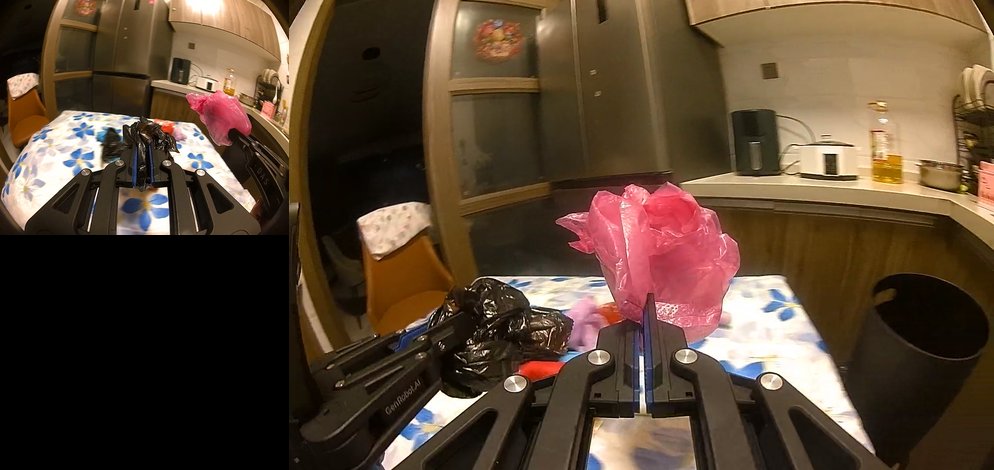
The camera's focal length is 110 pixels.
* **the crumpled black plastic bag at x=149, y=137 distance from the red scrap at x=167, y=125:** 0.279 meters
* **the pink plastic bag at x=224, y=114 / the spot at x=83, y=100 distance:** 1.402 meters
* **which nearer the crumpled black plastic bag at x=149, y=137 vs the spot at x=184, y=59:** the crumpled black plastic bag at x=149, y=137
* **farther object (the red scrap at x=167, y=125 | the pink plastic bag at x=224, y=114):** the red scrap
